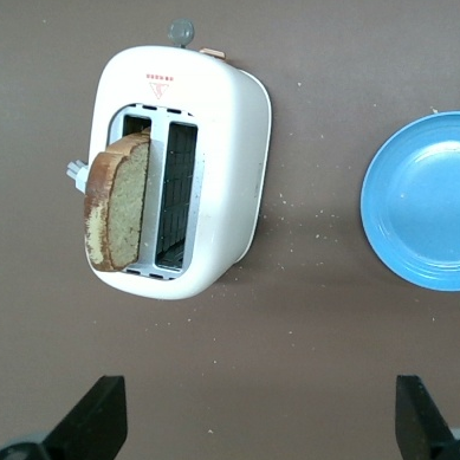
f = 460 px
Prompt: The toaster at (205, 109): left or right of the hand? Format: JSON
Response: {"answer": "left"}

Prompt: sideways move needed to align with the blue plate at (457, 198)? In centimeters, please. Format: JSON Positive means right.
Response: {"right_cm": 19.6}

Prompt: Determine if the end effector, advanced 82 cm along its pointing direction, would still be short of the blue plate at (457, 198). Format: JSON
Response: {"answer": false}

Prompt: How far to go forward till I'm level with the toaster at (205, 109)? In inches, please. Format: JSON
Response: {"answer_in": 8.9}

